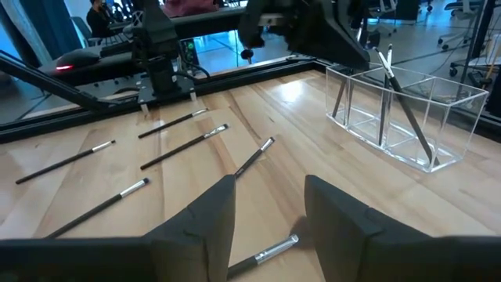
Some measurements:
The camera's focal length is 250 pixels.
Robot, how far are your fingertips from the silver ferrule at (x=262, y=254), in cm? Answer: 12.5
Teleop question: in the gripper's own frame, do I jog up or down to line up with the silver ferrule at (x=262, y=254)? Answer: down
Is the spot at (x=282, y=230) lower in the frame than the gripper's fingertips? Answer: yes
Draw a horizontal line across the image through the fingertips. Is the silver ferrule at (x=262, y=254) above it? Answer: no
